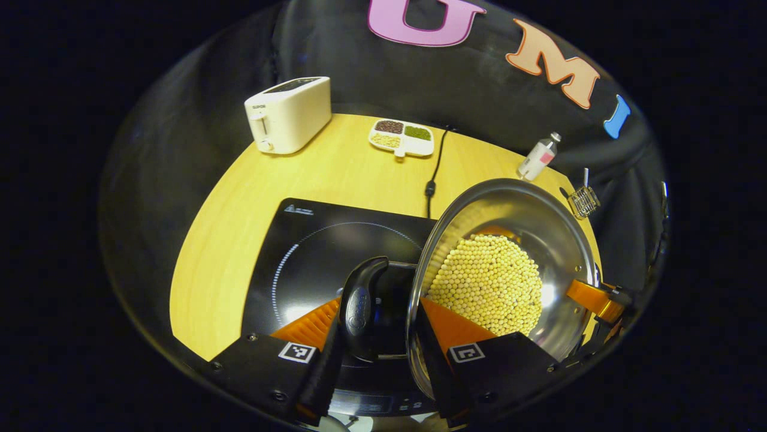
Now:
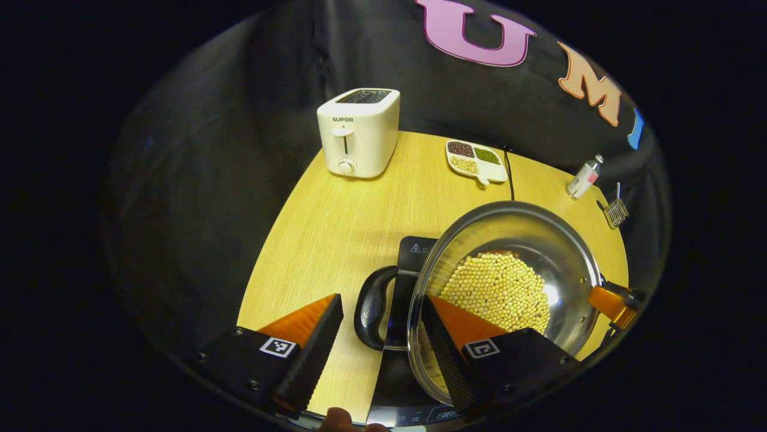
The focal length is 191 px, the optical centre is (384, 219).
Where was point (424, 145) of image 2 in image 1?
[353, 124]
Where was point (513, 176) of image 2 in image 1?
[445, 152]
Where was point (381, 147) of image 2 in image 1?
[295, 127]
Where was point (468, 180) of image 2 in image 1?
[386, 154]
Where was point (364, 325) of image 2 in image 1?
moved
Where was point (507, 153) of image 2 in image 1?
[447, 132]
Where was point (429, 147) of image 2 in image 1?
[357, 126]
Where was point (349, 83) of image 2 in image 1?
[294, 74]
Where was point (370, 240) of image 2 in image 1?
[274, 206]
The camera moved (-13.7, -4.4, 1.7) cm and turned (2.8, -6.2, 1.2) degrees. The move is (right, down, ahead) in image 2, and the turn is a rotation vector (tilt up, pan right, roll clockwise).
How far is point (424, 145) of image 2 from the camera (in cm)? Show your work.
Match in image 1: (353, 124)
Lens distortion: too large to triangulate
Depth by eye ≈ 44.7 cm
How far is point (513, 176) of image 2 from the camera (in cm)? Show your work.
Match in image 1: (445, 152)
Lens distortion: too large to triangulate
Depth by eye ≈ 41.0 cm
